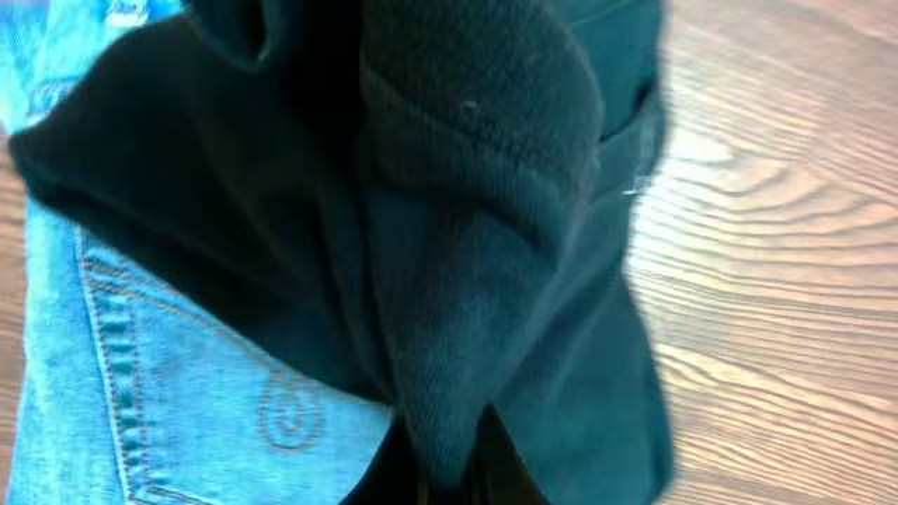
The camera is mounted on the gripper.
How much more must the gripper move forward for its fingers to be level with the jeans at (x=170, y=418)? (in centimetres)
Roughly 5.3 centimeters ahead of the tips.
For alignment with the jeans at (x=170, y=418), would you move the gripper left or right?
Left.
